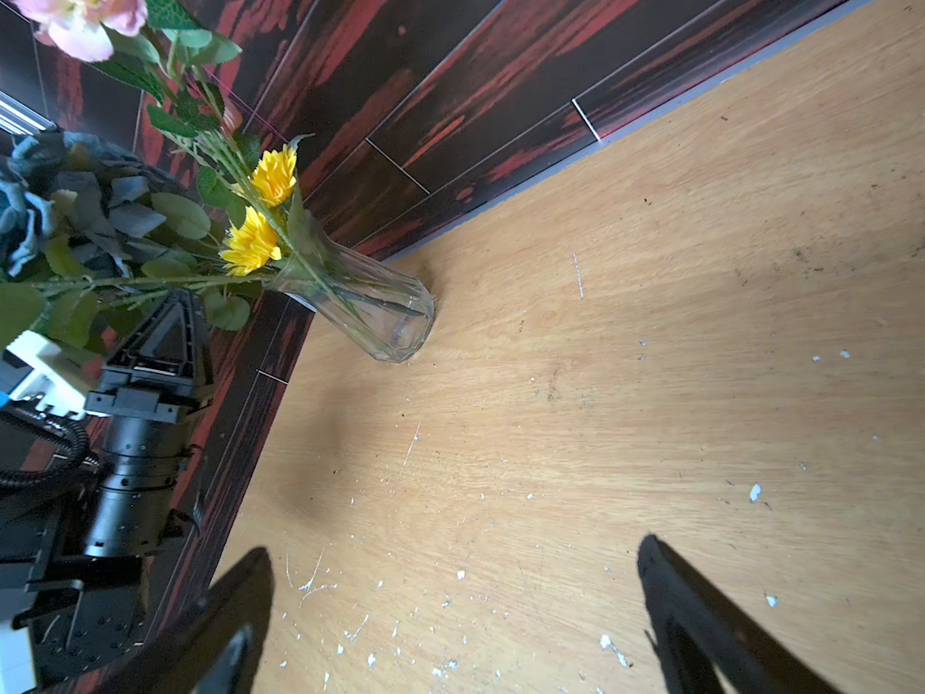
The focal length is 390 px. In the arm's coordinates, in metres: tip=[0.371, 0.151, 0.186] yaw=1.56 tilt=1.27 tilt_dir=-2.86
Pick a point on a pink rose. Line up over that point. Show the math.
Pink rose: pixel (77, 30)
Where the gripper would land: (693, 628)
Error right in the image ≈ -0.130 m
Error up in the image ≈ 0.248 m
Image right, in the arm's axes = (cos(yaw), sin(yaw)) = (cos(1.56), sin(1.56)) = (0.011, 1.000)
Image up, in the arm's axes = (-sin(yaw), cos(yaw)) = (-1.000, 0.011)
Move = error right × image right + error up × image up = -0.130 × (0.011, 1.000) + 0.248 × (-1.000, 0.011) = (-0.249, -0.127) m
Goal = tip + move = (0.371, 0.151) + (-0.249, -0.127) = (0.122, 0.024) m
Distance to move = √((-0.249)² + (-0.127)²) = 0.280 m
Lined up to begin with (within 0.02 m)? 0.280 ≥ 0.02, so no
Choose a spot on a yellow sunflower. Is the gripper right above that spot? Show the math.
Yellow sunflower: pixel (254, 242)
Where the gripper would land: (693, 628)
Error right in the image ≈ -0.225 m
Error up in the image ≈ 0.286 m
Image right, in the arm's axes = (cos(yaw), sin(yaw)) = (cos(1.56), sin(1.56)) = (0.011, 1.000)
Image up, in the arm's axes = (-sin(yaw), cos(yaw)) = (-1.000, 0.011)
Move = error right × image right + error up × image up = -0.225 × (0.011, 1.000) + 0.286 × (-1.000, 0.011) = (-0.288, -0.222) m
Goal = tip + move = (0.371, 0.151) + (-0.288, -0.222) = (0.083, -0.071) m
Distance to move = √((-0.288)² + (-0.222)²) = 0.364 m
Lined up (within 0.02 m)? 0.364 ≥ 0.02, so no
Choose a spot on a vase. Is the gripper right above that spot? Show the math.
Vase: pixel (377, 302)
Where the gripper would land: (693, 628)
Error right in the image ≈ -0.204 m
Error up in the image ≈ 0.294 m
Image right, in the arm's axes = (cos(yaw), sin(yaw)) = (cos(1.56), sin(1.56)) = (0.011, 1.000)
Image up, in the arm's axes = (-sin(yaw), cos(yaw)) = (-1.000, 0.011)
Move = error right × image right + error up × image up = -0.204 × (0.011, 1.000) + 0.294 × (-1.000, 0.011) = (-0.296, -0.201) m
Goal = tip + move = (0.371, 0.151) + (-0.296, -0.201) = (0.075, -0.050) m
Distance to move = √((-0.296)² + (-0.201)²) = 0.358 m
Lined up (within 0.02 m)? 0.358 ≥ 0.02, so no
